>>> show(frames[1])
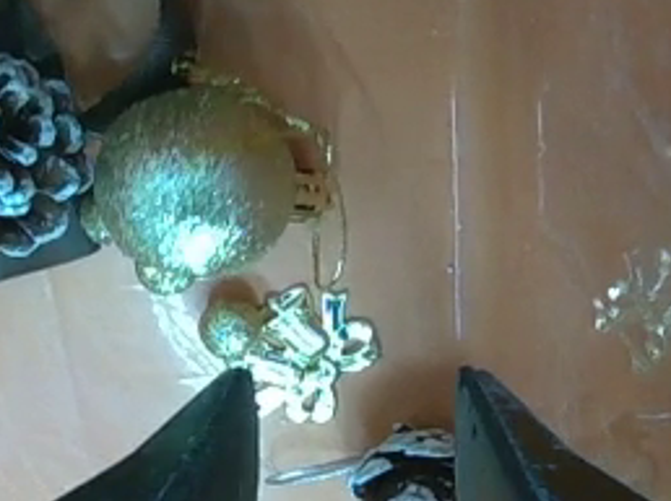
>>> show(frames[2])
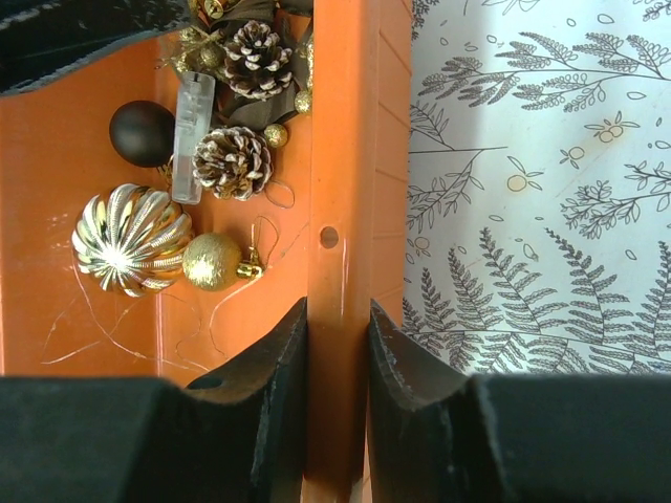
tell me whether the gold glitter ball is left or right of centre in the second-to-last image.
Left
